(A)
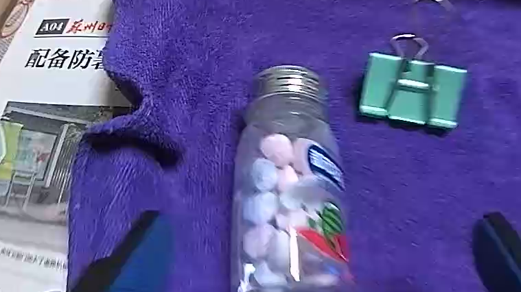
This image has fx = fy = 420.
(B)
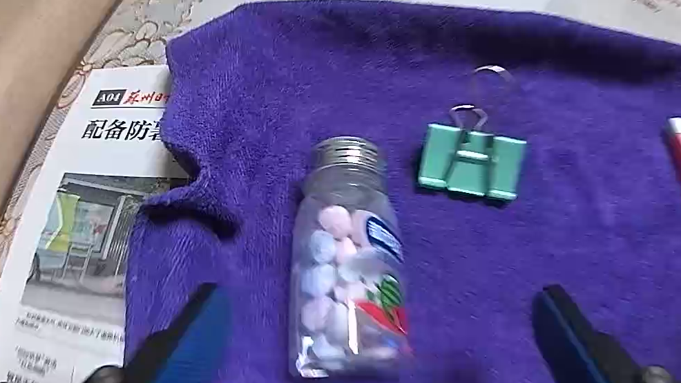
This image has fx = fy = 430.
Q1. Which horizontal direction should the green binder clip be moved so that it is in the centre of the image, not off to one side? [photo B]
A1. left

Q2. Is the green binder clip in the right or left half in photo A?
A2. right

